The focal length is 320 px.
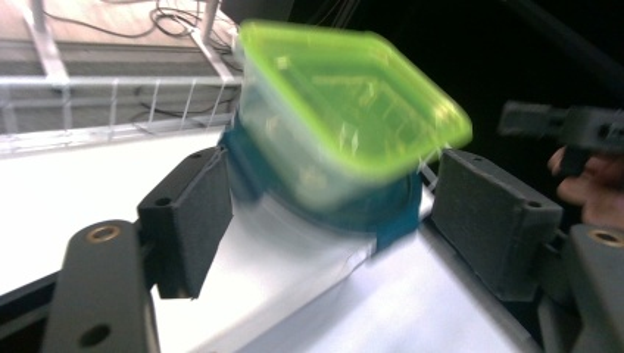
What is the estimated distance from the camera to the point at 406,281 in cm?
55.1

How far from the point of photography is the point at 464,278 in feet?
2.07

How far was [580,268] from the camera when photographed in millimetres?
64

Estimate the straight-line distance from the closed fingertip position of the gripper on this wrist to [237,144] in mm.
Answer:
93

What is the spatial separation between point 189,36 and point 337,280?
70.99 inches

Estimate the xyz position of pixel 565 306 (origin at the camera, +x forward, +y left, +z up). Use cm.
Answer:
(7.0, -5.6, -2.9)

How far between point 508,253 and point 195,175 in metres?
0.08

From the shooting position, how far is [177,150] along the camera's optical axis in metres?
0.26

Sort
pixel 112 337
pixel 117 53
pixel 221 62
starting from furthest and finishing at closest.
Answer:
pixel 221 62
pixel 117 53
pixel 112 337

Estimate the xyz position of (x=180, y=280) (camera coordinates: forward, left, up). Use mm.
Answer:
(79, 33, -26)

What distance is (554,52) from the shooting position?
103.1 centimetres

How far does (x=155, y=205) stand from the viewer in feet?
0.24

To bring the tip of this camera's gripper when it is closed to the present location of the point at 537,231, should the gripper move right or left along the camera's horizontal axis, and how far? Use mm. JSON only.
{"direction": "right", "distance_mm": 51}

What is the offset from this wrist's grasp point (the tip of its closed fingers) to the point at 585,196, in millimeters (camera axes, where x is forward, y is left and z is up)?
(142, -211, -20)

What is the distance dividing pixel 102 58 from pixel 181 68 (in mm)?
340

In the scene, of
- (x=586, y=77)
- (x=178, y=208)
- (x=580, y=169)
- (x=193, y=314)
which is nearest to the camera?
(x=178, y=208)

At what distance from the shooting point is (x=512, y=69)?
3.648 feet

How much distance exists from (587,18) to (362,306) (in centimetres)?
117.2

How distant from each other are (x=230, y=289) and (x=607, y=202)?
0.921 feet

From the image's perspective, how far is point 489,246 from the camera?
0.290 ft

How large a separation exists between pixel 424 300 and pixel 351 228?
0.44m

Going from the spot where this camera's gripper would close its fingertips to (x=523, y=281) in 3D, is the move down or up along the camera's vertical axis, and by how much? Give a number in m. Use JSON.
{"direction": "down", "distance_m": 0.032}

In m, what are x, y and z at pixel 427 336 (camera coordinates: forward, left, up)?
(0.498, -0.181, -0.250)

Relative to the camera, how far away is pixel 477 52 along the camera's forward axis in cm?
116.2

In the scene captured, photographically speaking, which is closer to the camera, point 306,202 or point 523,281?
point 523,281

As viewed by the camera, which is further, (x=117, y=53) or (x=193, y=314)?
(x=117, y=53)

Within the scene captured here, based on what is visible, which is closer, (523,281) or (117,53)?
(523,281)
